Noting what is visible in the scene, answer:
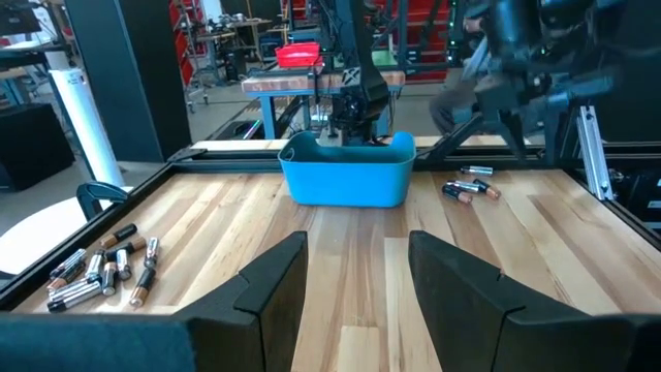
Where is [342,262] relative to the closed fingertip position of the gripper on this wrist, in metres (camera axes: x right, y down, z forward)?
(0.002, 0.070, 0.294)

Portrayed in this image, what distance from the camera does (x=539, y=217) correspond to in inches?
18.03

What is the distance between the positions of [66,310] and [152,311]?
97 mm

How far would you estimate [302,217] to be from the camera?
49.9 cm

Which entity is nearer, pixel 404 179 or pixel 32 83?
pixel 404 179

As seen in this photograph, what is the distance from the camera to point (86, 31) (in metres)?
2.61

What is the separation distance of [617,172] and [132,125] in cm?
331.8

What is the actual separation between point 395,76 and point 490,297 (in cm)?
157.7

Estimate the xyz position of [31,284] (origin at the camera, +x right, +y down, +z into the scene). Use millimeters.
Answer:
(-352, 112, 387)

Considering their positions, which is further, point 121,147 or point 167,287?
point 121,147

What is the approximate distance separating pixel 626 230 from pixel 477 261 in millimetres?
481

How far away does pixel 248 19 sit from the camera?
17.830ft

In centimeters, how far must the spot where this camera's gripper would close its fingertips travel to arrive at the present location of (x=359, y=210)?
39.9

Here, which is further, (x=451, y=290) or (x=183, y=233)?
(x=183, y=233)

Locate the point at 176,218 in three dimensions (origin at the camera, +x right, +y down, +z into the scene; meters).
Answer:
(-0.243, 0.046, 0.517)

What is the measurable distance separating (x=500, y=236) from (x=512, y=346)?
1.367 ft

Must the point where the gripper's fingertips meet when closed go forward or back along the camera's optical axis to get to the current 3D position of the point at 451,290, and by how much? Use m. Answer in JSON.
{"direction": "back", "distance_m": 0.032}

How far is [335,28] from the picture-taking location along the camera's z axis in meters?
0.55

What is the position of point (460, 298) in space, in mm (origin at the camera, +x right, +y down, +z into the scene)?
(28, 24, 74)

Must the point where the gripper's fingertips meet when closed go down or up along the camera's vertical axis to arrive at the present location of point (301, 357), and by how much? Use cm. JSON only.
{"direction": "down", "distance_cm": 13.0}

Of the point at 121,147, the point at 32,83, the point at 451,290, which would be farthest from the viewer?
the point at 32,83

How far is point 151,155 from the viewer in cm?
306.7

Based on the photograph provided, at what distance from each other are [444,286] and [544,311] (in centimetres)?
2.5

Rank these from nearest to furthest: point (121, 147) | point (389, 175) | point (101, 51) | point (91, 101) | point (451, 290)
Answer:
point (451, 290) → point (389, 175) → point (91, 101) → point (101, 51) → point (121, 147)

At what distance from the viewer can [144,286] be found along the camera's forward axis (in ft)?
1.22

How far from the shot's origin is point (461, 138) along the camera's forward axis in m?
0.57

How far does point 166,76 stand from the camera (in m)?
3.04
